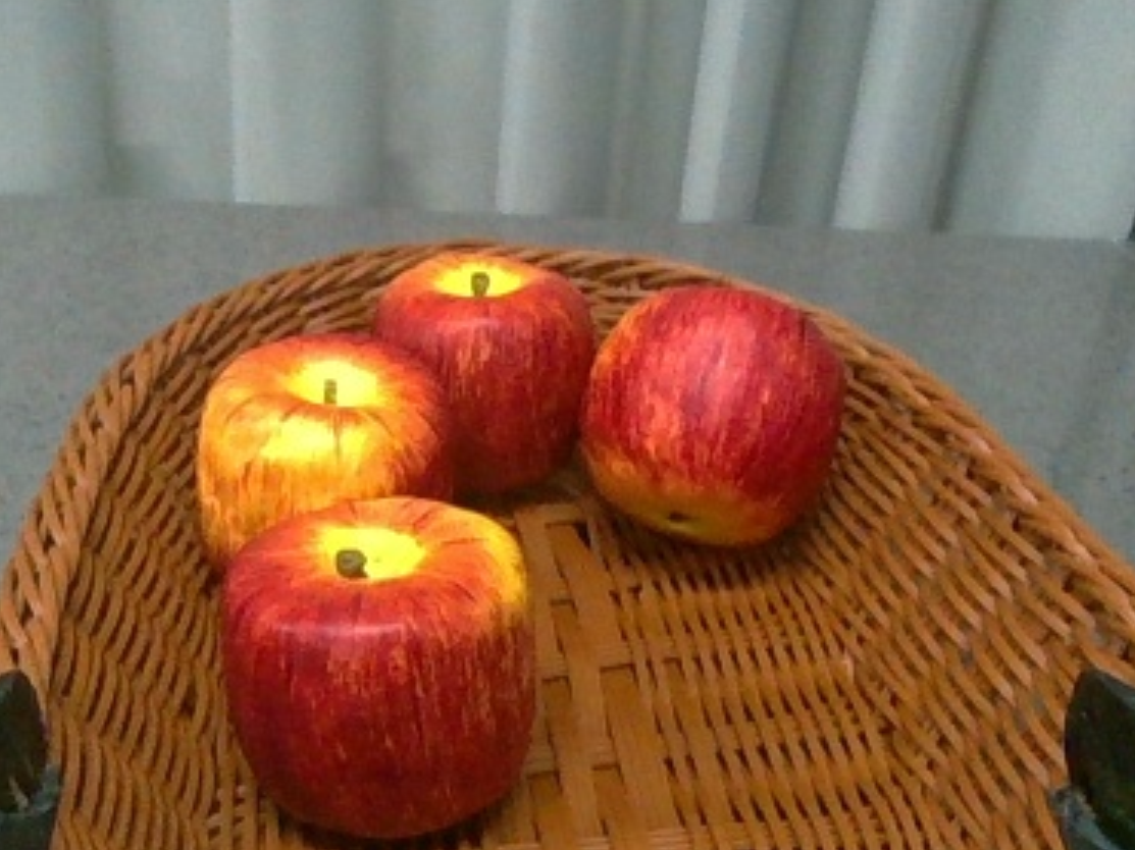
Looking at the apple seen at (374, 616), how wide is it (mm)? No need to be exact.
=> 63 millimeters
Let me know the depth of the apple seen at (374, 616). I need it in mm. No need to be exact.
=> 236 millimeters
